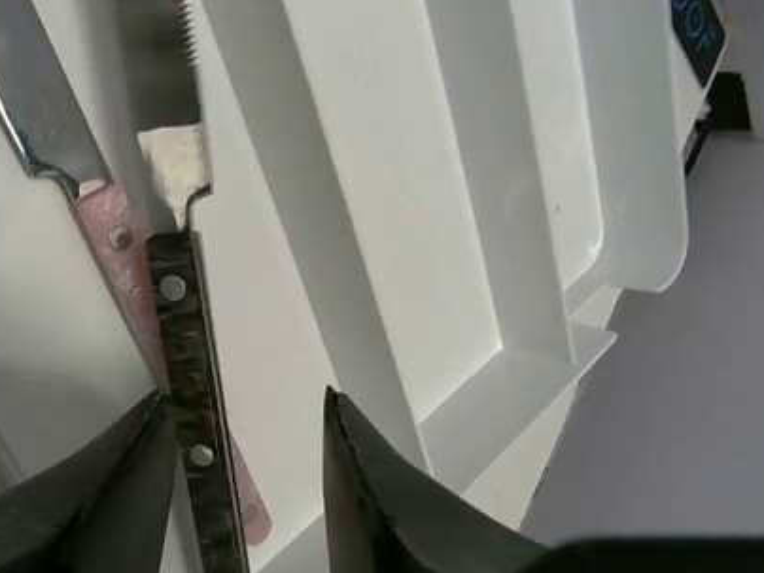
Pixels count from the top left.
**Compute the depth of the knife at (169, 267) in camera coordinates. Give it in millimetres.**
about 169 mm

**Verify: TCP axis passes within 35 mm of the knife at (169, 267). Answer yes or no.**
yes

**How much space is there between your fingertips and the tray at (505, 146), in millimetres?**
about 147 mm

